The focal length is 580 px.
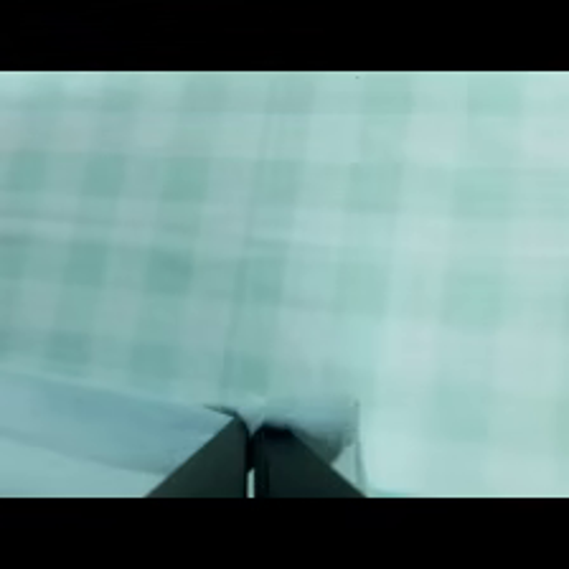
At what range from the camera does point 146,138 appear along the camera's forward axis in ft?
1.693

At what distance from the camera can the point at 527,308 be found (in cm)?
40.9

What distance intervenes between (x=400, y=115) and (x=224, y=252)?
17.6cm

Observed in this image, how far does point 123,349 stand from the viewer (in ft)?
1.595

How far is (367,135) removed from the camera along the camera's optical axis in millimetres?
465

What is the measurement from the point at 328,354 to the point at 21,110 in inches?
14.40

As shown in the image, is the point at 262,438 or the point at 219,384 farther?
the point at 219,384

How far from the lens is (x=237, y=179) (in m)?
0.487

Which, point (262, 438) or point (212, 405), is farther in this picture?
point (212, 405)

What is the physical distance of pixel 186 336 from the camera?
47.4 centimetres

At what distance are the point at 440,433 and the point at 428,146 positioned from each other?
218mm

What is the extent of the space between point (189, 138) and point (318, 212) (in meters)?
0.135

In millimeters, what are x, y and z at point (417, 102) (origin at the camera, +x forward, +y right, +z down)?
(458, 134, -168)

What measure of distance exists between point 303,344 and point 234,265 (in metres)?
0.087

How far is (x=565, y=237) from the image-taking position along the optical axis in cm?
41.2

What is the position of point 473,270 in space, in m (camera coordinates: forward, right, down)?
(0.424, 0.165, -0.033)

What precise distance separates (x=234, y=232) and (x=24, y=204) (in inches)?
8.09

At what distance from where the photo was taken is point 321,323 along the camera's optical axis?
44.6 centimetres

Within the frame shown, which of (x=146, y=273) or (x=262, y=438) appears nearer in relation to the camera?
(x=262, y=438)

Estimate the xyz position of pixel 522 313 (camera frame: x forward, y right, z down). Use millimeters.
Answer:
(409, 193, -2)

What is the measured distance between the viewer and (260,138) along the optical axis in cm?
48.8
